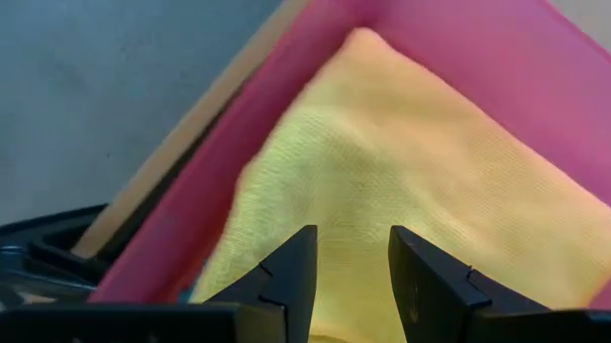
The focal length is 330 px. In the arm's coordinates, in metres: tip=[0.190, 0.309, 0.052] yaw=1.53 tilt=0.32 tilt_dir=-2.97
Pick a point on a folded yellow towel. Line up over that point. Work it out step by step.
Folded yellow towel: pixel (424, 173)
Going straight down, the gripper lands at: (355, 227)
Gap right in the picture ≈ 0.029 m
Gap up in the picture ≈ 0.023 m
Picture right, in the arm's axes = (cos(yaw), sin(yaw)) = (cos(1.53), sin(1.53)) = (0.041, 0.999)
Picture up, in the arm's axes = (-sin(yaw), cos(yaw)) = (-0.999, 0.041)
Move = gap right * picture right + gap up * picture up = 0.029 * (0.041, 0.999) + 0.023 * (-0.999, 0.041) = (-0.022, 0.030) m
New position = tip + move = (0.190, 0.309) + (-0.022, 0.030) = (0.168, 0.339) m
Distance to move = sqrt((-0.022)^2 + 0.030^2) = 0.037 m
Lined up before moving (within 0.02 m)? 0.037 >= 0.02, so no
